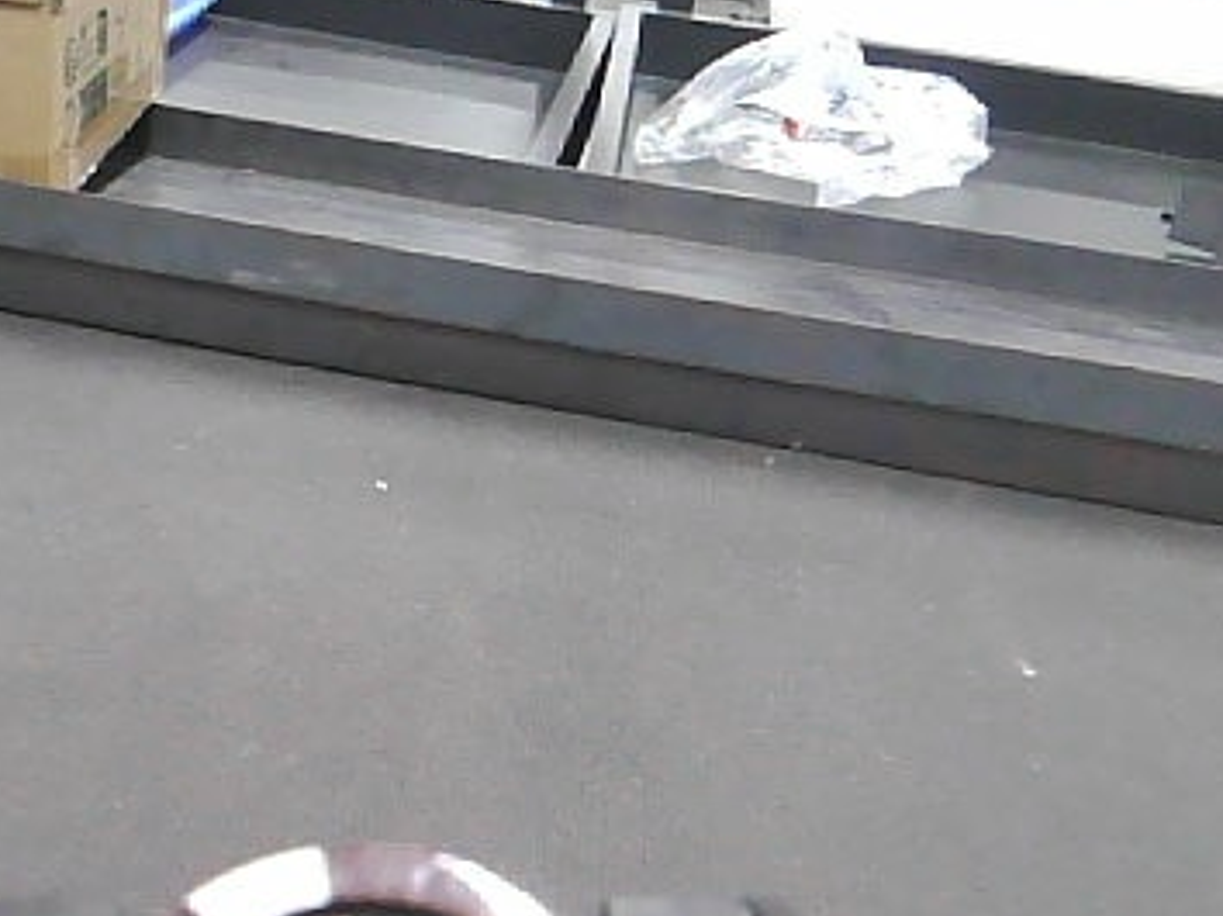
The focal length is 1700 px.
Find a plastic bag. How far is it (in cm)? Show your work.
Location: (792, 105)
Edge pixels: (686, 87), (986, 155)
Size in the image = √((986 − 686)² + (155 − 87)²) = 308 px
Real size ≈ 27.4 cm
Depth = focal length × real size ÷ size in the image = 1700 × 27.4 ÷ 308 = 151.2 cm
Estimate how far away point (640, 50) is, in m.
1.720
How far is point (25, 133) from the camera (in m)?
0.932
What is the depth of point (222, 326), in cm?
92.1
